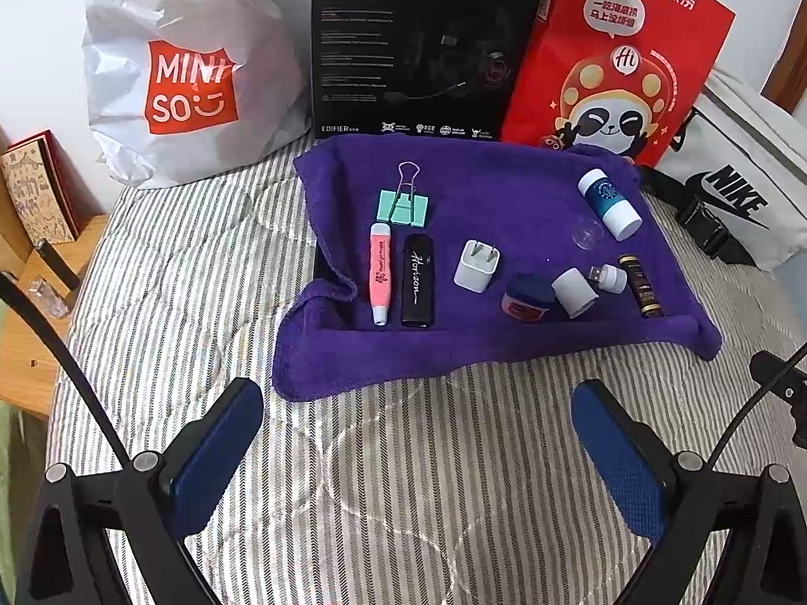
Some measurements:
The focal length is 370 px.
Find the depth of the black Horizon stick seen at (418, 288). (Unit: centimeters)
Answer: approximately 27.6cm
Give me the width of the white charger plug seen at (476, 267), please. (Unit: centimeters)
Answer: approximately 2.8cm
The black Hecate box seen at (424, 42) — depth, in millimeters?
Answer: approximately 301mm
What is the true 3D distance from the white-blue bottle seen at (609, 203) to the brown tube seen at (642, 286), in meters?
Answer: approximately 0.091m
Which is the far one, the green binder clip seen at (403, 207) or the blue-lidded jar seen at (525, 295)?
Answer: the green binder clip
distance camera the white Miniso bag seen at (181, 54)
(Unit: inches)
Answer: approximately 8.3in
